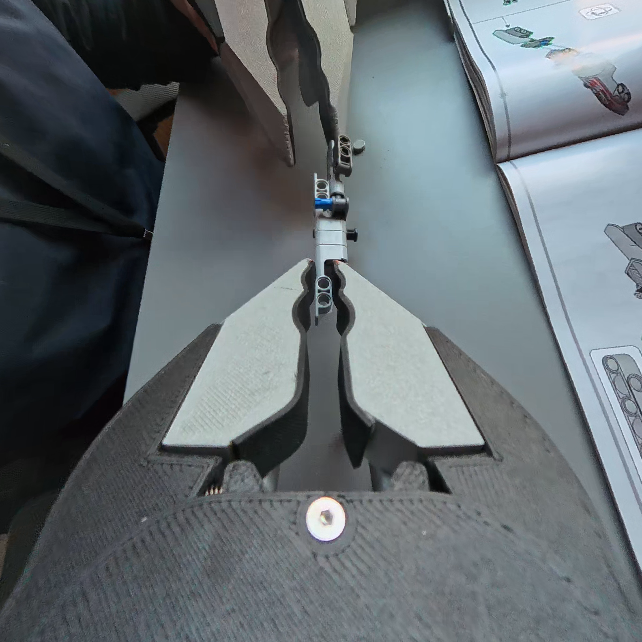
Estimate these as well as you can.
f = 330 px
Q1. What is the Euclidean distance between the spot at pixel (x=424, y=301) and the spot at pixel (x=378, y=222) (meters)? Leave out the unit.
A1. 0.056

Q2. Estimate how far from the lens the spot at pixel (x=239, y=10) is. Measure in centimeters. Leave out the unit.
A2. 14.8

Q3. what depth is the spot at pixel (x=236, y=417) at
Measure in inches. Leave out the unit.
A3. 2.8

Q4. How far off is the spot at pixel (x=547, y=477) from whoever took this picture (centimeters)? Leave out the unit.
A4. 6.1

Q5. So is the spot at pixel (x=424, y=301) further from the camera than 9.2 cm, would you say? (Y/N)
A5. Y

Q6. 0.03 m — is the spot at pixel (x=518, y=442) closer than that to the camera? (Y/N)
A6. N

